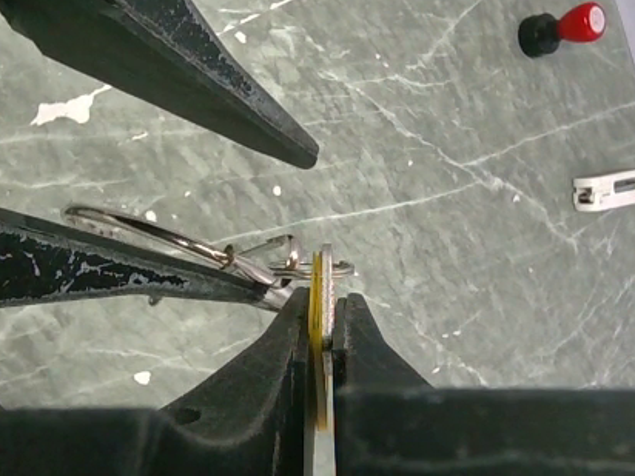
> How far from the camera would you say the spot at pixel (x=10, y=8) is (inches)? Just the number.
4.9
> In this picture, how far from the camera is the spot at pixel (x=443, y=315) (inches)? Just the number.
21.6
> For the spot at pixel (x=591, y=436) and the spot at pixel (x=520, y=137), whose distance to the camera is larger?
spot at pixel (x=520, y=137)
